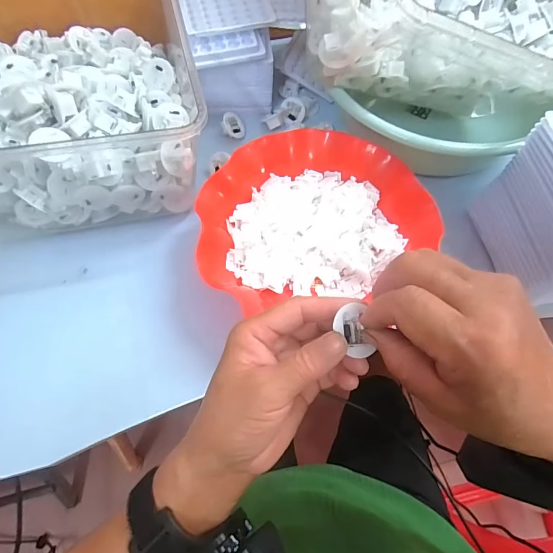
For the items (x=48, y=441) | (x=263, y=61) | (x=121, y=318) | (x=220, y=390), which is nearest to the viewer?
(x=220, y=390)

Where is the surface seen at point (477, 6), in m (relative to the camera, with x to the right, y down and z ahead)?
(0.211, -0.282, 0.397)

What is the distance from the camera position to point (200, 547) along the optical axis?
0.734 ft

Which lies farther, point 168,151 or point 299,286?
point 299,286

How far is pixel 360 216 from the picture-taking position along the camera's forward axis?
398 millimetres

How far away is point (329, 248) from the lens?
0.397 m

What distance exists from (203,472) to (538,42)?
1.659 feet

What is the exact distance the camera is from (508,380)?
161 millimetres

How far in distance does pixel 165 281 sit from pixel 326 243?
17.1 cm

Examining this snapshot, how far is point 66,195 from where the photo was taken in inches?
13.99

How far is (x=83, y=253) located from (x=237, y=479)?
0.930ft

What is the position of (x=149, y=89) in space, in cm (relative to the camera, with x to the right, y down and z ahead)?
(-12.0, -17.7, 36.1)

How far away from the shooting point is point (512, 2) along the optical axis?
39.7 centimetres

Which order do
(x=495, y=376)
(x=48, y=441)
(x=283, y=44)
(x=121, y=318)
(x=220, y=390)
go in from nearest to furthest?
(x=495, y=376), (x=220, y=390), (x=48, y=441), (x=121, y=318), (x=283, y=44)

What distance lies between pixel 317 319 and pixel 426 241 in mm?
182

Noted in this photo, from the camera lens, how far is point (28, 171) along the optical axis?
0.351 m

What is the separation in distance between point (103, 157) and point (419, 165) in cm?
33.8

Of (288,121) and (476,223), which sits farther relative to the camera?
(288,121)

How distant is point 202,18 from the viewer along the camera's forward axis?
16.42 inches

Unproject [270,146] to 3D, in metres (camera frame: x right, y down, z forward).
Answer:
(-0.006, -0.136, 0.397)

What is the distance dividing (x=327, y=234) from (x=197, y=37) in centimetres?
25.6

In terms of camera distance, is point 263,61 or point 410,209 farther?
point 263,61

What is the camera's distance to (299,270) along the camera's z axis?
1.285 ft
